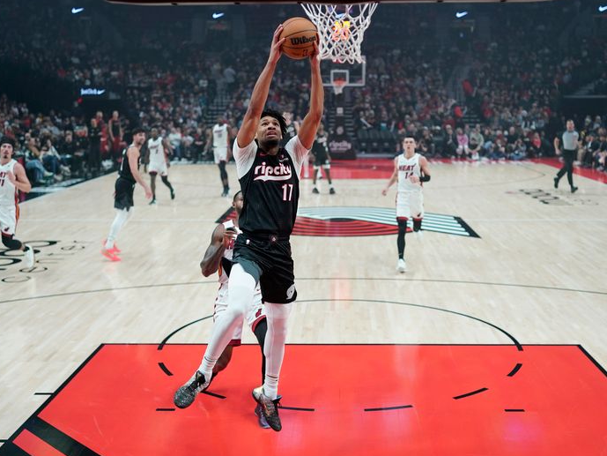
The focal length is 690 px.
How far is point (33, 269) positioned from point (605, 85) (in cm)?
2372

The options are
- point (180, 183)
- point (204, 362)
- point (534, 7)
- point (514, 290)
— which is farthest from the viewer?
point (534, 7)

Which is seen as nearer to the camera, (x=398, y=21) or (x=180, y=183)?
(x=180, y=183)

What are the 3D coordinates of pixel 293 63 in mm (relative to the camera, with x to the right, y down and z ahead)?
(-409, -6955, 29194)

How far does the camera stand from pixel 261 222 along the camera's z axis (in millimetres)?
4167

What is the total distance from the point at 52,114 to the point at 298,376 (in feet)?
63.8

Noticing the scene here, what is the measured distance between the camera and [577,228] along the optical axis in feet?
37.8

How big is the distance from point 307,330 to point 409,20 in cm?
2734

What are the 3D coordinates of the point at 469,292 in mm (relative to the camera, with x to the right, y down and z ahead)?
(1870, 726, 7785)

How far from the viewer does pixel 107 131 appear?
22476 mm

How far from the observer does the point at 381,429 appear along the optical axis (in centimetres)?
443

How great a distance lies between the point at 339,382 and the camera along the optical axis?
5.17 m

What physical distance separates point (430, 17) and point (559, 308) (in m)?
26.8

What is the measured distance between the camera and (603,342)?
6.07 m

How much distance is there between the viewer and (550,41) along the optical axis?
99.6ft

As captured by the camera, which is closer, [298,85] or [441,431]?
[441,431]

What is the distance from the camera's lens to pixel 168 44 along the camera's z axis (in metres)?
30.8

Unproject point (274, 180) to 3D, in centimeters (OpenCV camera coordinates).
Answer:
(-18, -29, 419)

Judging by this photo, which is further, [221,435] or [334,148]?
[334,148]

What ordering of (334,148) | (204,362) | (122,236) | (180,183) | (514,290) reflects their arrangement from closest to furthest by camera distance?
(204,362)
(514,290)
(122,236)
(180,183)
(334,148)

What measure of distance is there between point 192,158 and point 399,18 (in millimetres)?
12932

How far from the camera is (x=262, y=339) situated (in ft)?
15.3

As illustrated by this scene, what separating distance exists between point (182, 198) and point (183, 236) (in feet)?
13.7
